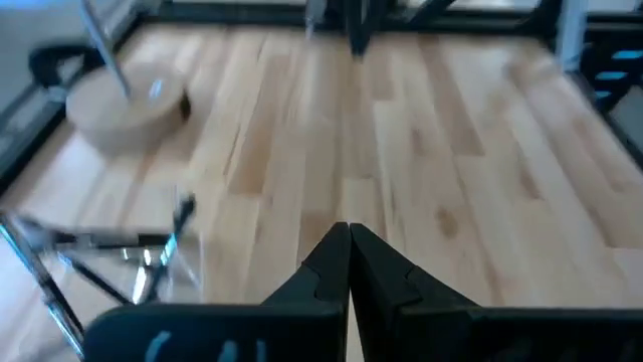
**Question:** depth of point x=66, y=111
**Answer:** 39.2 centimeters

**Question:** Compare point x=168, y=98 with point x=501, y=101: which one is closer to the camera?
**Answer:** point x=168, y=98

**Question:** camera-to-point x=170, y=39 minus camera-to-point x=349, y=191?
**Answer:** 20.5 centimeters

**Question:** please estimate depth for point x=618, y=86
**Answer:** 65.6 centimeters

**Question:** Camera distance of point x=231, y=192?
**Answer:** 36.2 centimeters

